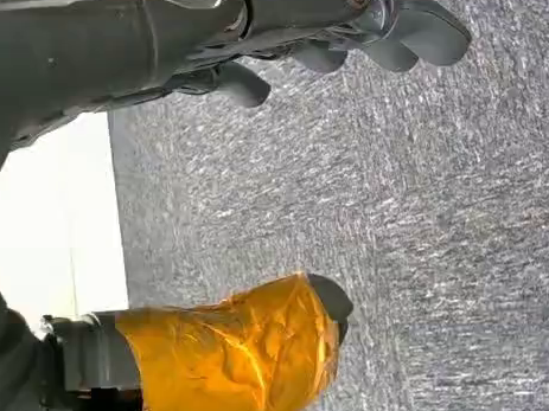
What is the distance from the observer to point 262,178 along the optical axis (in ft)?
3.217

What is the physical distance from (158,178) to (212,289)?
34.2 centimetres

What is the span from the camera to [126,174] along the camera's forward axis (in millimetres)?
1425

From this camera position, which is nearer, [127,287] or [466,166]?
[466,166]

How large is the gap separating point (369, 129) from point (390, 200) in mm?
119

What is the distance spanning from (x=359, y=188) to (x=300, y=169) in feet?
0.463

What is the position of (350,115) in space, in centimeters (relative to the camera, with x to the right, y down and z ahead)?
(12.4, -14.5, 81.4)

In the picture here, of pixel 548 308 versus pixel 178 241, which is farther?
pixel 178 241

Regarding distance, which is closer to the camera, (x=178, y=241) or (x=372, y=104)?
(x=372, y=104)

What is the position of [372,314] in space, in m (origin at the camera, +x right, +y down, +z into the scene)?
(0.154, 0.170, 0.778)

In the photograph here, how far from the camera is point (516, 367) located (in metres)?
0.603

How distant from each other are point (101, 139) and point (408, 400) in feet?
3.776

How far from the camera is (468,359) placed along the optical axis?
65.3 cm

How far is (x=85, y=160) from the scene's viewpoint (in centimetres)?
148.0

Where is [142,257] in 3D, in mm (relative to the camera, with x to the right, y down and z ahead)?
(-334, 135, 1352)

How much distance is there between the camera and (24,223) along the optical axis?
4.450ft

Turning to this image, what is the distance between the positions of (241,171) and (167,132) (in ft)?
1.016

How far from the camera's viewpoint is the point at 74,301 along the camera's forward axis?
54.19 inches

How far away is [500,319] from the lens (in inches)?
24.36

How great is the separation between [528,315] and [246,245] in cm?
56.5

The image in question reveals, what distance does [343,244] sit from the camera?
0.825 metres
